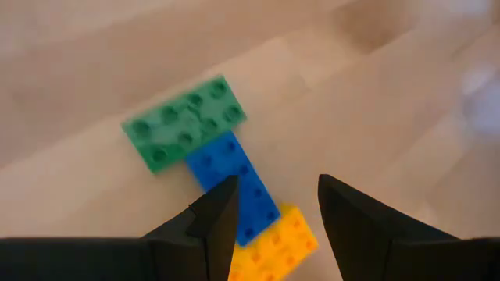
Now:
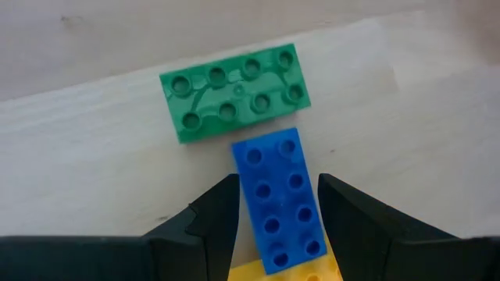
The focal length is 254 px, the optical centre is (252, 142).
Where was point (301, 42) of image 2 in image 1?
[228, 69]
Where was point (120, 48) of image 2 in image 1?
[77, 108]
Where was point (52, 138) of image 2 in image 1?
[35, 199]
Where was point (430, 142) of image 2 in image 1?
[340, 122]
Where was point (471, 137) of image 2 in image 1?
[367, 111]
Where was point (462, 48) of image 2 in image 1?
[345, 48]
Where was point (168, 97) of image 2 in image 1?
[133, 140]
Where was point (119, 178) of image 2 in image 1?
[105, 216]
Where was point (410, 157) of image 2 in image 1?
[329, 136]
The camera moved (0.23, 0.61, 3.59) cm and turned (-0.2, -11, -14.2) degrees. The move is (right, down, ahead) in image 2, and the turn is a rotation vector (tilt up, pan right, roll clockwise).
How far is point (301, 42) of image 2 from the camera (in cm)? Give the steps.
Same point in image 1: (228, 69)
Lens distortion: small
Without the rotation = (228, 69) rotated by (0.2, 11, 14.2) degrees = (295, 70)
Parallax in y = 70 - 42 = 28 px
Pixels from centre = 70 - 142 = -72 px
Depth = (focal length * move down - pixels from centre * move ahead) / parallax = (254 * 0.61 - (-72) * 3.59) / 28 = (154.94 - (-258.48)) / 28 = 413.42 / 28 = 14.8 cm
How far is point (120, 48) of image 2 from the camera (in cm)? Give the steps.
Same point in image 1: (77, 108)
Lens distortion: small
Without the rotation = (77, 108) rotated by (0.2, 11, 14.2) degrees = (153, 78)
Parallax in x = 153 - 120 = 33 px
Pixels from centre = 153 - 252 = -99 px
Depth = (focal length * move right - pixels from centre * move ahead) / parallax = (254 * 0.23 - (-99) * 3.59) / 33 = (58.42 - (-355.41)) / 33 = 413.83 / 33 = 12.5 cm
